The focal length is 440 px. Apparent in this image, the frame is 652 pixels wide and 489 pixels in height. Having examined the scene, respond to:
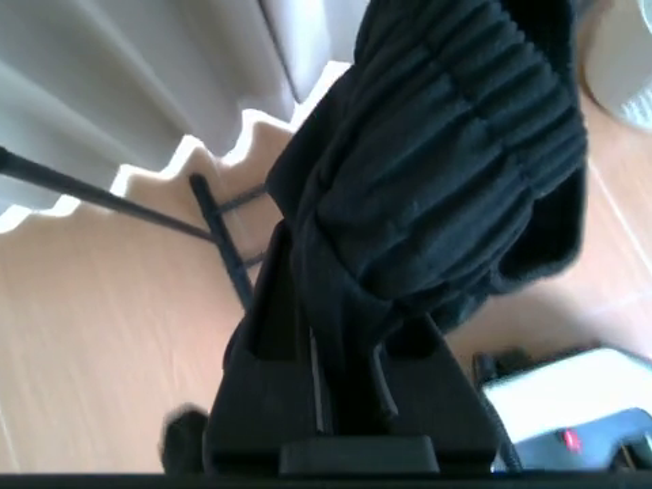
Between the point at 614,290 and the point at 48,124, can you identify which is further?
the point at 614,290

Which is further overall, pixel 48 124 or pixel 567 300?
pixel 567 300

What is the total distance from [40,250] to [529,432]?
130.9cm

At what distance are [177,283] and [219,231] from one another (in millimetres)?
184

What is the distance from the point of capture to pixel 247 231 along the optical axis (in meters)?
1.18

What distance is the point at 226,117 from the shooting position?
1.11 m

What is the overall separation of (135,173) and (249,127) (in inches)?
13.86

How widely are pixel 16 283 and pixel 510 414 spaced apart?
131.7 cm

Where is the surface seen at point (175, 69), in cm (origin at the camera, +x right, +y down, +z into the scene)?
(-30.1, -35.0, 86.5)

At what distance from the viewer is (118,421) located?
1129mm

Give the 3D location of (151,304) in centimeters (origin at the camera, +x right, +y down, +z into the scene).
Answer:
(-47.7, 16.5, 117.4)

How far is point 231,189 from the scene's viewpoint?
3.944 feet

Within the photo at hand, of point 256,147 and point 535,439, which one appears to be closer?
point 535,439

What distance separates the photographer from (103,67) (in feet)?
2.61

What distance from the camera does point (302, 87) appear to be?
44.45 inches

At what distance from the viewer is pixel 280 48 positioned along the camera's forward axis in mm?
930

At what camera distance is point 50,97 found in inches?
31.61

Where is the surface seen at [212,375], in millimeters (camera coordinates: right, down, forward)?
(-295, 340, 1128)

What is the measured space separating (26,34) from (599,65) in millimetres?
1143

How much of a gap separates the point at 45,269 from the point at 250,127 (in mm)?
725

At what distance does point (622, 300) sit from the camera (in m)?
1.06
